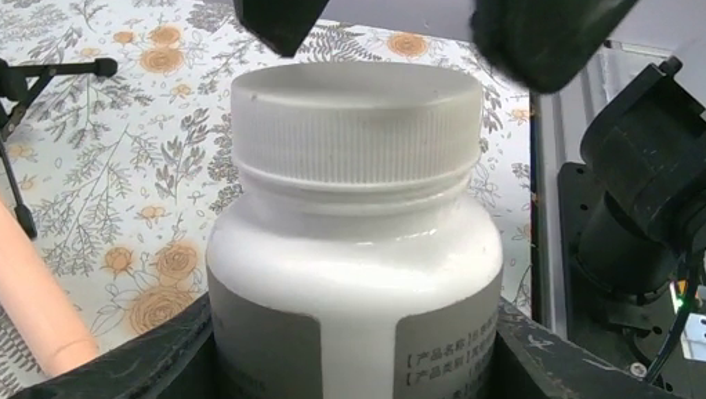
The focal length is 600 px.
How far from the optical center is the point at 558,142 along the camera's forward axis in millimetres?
509

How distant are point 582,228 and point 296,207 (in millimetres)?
387

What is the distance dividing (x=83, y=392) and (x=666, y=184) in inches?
11.81

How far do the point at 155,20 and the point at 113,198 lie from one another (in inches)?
9.72

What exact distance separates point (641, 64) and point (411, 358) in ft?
2.021

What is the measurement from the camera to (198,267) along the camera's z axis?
40.3cm

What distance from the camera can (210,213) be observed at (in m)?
0.436

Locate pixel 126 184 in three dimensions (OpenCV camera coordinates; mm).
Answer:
(-171, -11, 451)

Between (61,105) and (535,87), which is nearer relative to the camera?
(535,87)

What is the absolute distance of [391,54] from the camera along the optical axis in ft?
1.930

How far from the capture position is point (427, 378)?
86 millimetres

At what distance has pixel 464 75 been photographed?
94 millimetres

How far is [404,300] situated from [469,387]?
23 millimetres

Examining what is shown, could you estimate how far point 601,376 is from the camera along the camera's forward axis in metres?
0.083

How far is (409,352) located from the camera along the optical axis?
0.273 ft

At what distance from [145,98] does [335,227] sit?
0.482 metres

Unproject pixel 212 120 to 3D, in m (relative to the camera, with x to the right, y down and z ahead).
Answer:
(-0.119, -0.066, 0.506)

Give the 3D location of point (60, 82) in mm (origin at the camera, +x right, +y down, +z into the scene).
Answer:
(-258, -104, 529)

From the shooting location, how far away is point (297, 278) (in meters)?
0.081

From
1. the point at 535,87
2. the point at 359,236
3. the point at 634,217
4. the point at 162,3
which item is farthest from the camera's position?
the point at 162,3

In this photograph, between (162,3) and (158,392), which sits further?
(162,3)

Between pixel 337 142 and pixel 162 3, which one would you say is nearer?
pixel 337 142

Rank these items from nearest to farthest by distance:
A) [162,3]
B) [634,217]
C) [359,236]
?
[359,236] < [634,217] < [162,3]
